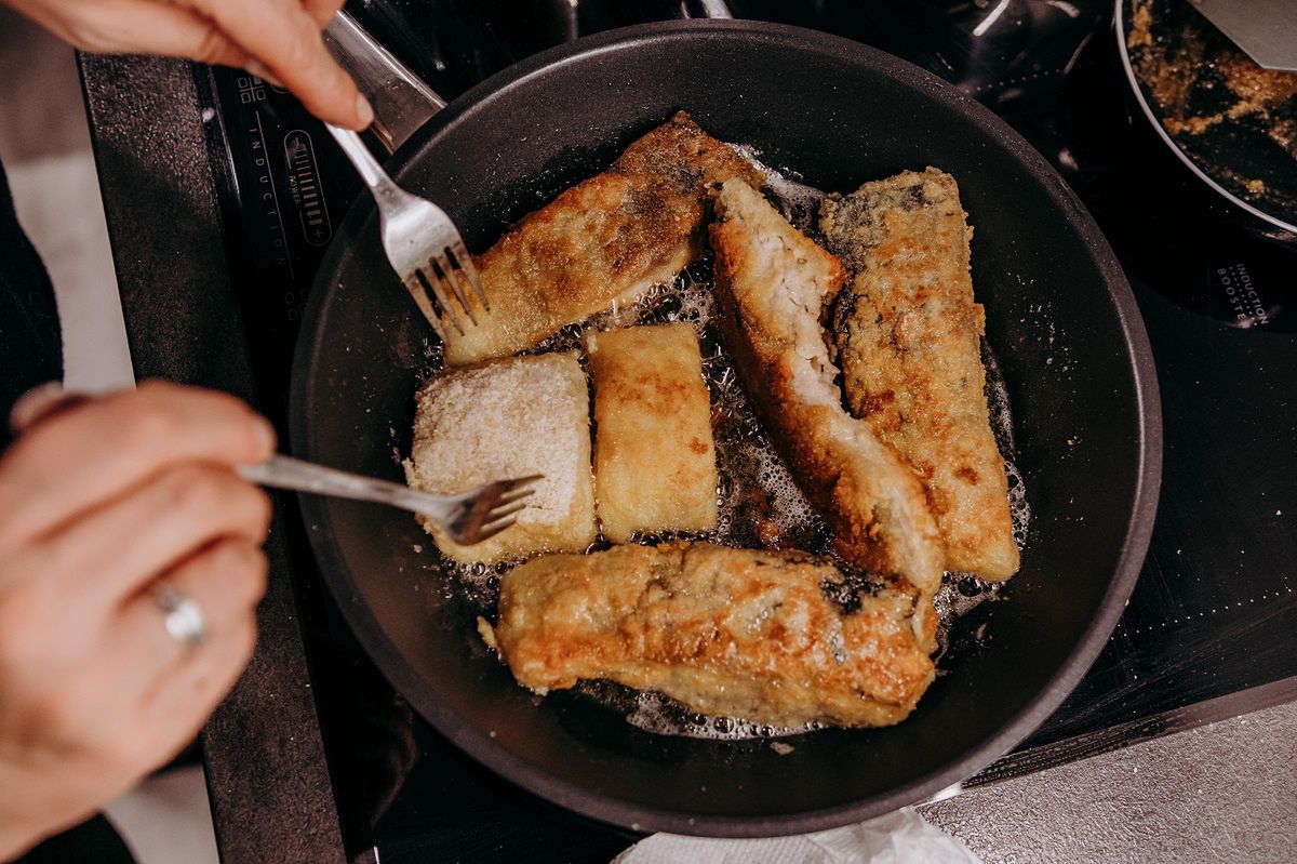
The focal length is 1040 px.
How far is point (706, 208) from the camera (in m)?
0.389
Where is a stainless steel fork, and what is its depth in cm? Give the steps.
Pixel: (443, 510)
Edges: (239, 468), (517, 513)
Apparent span = sqrt((517 - 239)^2 + (513 - 468)^2) = 282 px
Physical span ≈ 8.2 cm
Distance from the camera = focal length * physical span / apparent span = 1040 * 8.2 / 282 = 30.2 cm
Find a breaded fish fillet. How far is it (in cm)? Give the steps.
Pixel: (714, 632)
Edges: (500, 605), (928, 663)
Apparent span = sqrt((928 - 500)^2 + (663 - 605)^2) = 432 px
Physical span ≈ 13.9 cm
Distance from the camera = focal length * physical span / apparent span = 1040 * 13.9 / 432 = 33.5 cm
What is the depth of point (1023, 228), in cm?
36.9
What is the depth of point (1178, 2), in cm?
40.5
